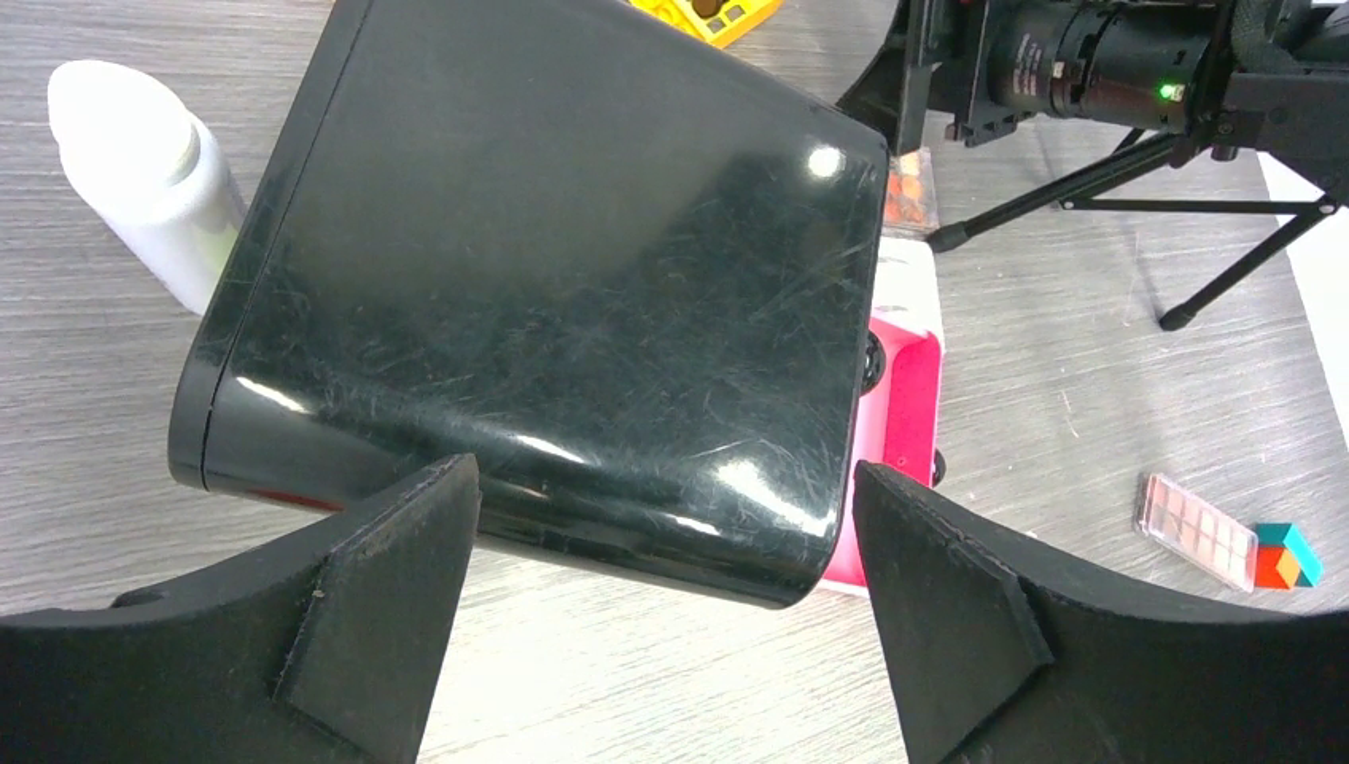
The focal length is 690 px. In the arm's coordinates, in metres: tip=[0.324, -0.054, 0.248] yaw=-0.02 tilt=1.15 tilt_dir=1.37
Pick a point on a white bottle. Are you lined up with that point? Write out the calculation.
White bottle: at (142, 159)
Where the gripper would land if lowered vertically: (604, 488)
Gap right in the picture ≈ -0.136 m
Gap up in the picture ≈ 0.099 m
Picture right, in the arm's axes = (cos(yaw), sin(yaw)) = (cos(-0.02), sin(-0.02)) = (1.000, -0.020)
Picture up, in the arm's axes = (-sin(yaw), cos(yaw)) = (0.020, 1.000)
Move = gap right × picture right + gap up × picture up = -0.136 × (1.000, -0.020) + 0.099 × (0.020, 1.000) = (-0.134, 0.102) m
Target = tip + move = (0.324, -0.054) + (-0.134, 0.102) = (0.190, 0.048) m
Length of the move = √((-0.134)² + 0.102²) = 0.168 m
Lined up (within 0.02 m)? 0.168 ≥ 0.02, so no
